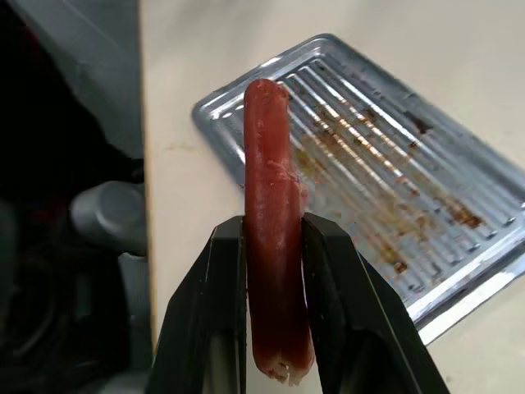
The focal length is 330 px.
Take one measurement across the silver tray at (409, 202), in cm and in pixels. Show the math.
True span ≈ 22.5 cm
Edges: (253, 69), (506, 285)
Span in pixels = √((506 − 253)² + (285 − 69)²) = 333 px
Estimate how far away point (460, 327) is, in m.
0.175
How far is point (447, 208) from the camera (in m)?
0.195
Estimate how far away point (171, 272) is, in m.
0.202
